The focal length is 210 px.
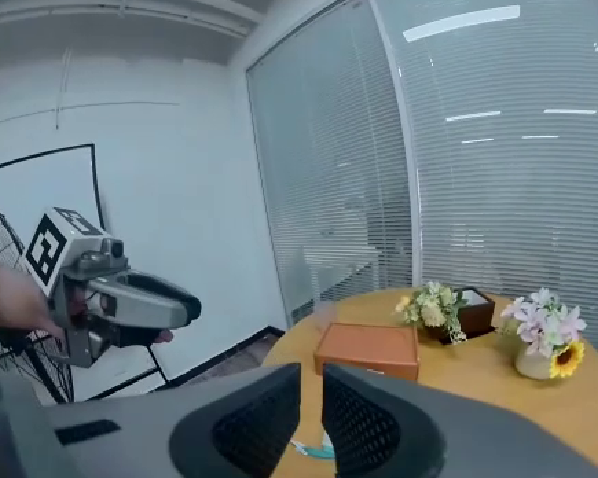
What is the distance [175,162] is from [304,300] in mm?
1445

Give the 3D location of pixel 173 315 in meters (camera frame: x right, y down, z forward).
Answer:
(-0.120, 0.069, 0.174)

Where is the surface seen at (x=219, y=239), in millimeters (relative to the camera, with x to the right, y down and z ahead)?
(-650, -3, 1659)

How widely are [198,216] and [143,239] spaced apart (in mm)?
437

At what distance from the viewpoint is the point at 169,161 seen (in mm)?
1390

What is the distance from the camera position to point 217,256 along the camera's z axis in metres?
1.643

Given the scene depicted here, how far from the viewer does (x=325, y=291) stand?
1.424m

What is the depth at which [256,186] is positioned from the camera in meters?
1.684

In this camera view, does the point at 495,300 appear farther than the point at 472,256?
No

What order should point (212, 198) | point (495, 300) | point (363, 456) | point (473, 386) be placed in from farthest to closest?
point (212, 198) → point (495, 300) → point (473, 386) → point (363, 456)

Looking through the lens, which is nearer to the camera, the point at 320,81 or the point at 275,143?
the point at 320,81

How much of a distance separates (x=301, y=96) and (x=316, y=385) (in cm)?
149.5

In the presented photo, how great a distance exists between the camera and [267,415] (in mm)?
69

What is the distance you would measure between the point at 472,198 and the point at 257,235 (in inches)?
60.75

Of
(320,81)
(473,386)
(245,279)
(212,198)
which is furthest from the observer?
(245,279)

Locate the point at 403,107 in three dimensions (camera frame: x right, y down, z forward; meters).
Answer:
(0.466, -0.622, 0.827)

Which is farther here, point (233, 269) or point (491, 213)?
point (233, 269)

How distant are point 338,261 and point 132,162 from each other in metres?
1.548

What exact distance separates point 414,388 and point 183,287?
1675 mm

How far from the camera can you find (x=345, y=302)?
843 millimetres

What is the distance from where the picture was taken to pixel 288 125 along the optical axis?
1349mm

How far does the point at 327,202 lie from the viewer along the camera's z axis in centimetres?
125.8

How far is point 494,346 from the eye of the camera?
15.17 inches
